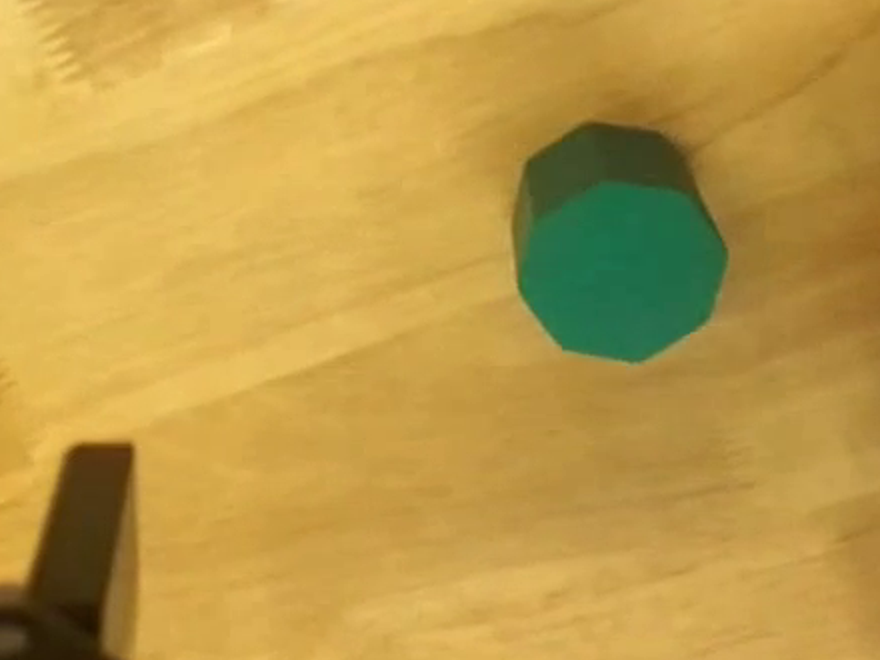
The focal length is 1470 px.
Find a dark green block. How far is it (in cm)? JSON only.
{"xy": [619, 241], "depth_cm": 28.6}
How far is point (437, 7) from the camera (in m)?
0.310
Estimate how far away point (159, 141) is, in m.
0.330
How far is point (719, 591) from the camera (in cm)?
36.0
